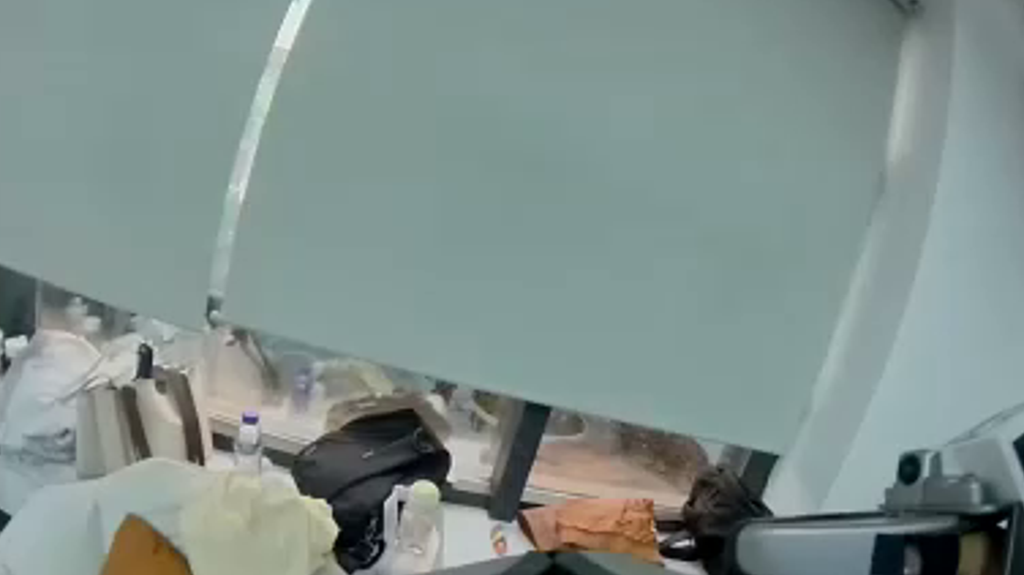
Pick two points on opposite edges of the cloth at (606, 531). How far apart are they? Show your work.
Actual size ≈ 36.6 cm
Edge pixels: (526, 531), (654, 531)
Size in the image = 654 - 526 = 128 px
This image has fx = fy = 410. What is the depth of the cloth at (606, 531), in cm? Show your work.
Depth = focal length × actual size / size in the image = 410 × 36.6 / 128 = 117.2 cm
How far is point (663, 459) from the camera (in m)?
1.57
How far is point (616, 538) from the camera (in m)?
1.07
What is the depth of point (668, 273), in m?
1.06
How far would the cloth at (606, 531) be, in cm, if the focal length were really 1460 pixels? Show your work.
Depth = focal length × actual size / size in the image = 1460 × 36.6 / 128 = 417.5 cm
